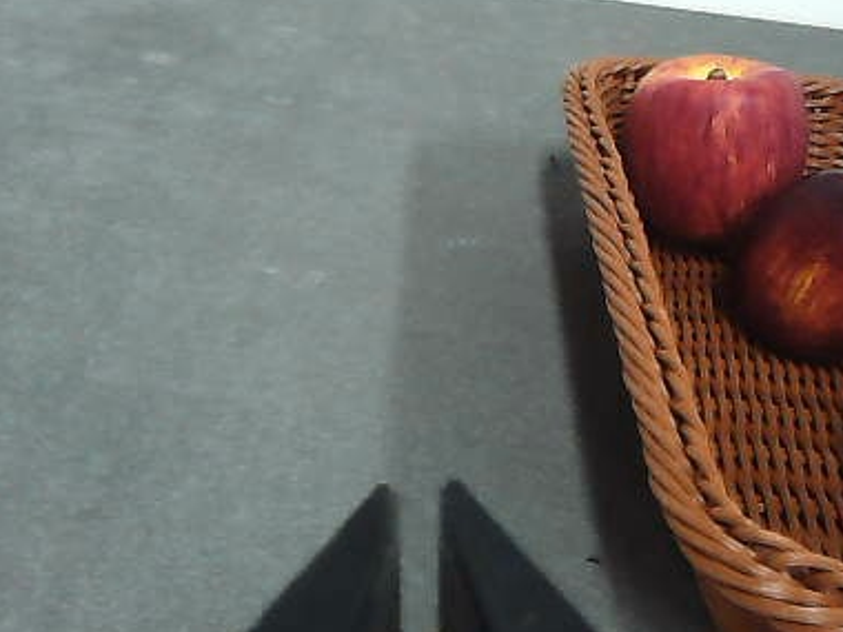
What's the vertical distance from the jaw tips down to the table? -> 0.117 m
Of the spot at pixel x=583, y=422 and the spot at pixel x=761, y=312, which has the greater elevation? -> the spot at pixel x=761, y=312
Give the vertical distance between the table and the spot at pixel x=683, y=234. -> 0.021 m
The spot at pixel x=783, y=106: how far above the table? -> 0.074 m
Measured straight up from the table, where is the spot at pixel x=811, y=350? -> 0.019 m
